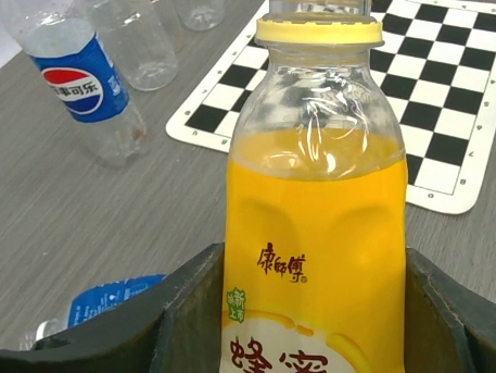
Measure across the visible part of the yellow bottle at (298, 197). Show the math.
Real size ≈ 4.6 cm
Endpoints: (227, 197), (405, 197)
Size in the image = 405 - 227 = 178 px
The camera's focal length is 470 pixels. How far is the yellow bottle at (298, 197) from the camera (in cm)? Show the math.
Depth = focal length * real size / size in the image = 470 * 4.6 / 178 = 12.1 cm
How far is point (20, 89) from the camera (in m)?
0.587
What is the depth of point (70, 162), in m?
0.505
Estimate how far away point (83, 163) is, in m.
0.504
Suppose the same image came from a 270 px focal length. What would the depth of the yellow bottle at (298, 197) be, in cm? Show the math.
Depth = focal length * real size / size in the image = 270 * 4.6 / 178 = 7.0 cm
